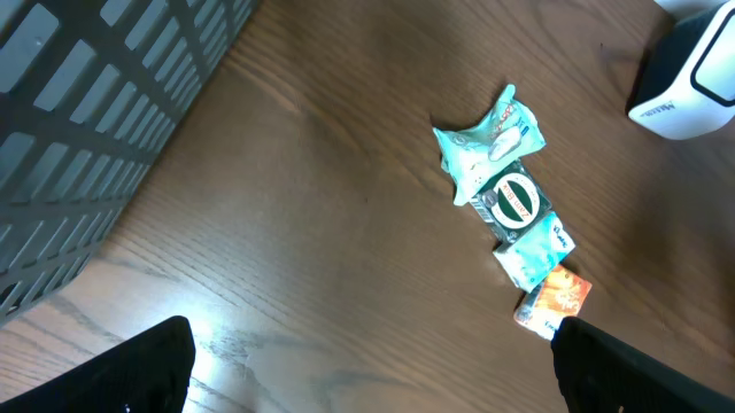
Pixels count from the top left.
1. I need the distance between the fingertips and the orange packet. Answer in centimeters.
Roughly 35.1 cm
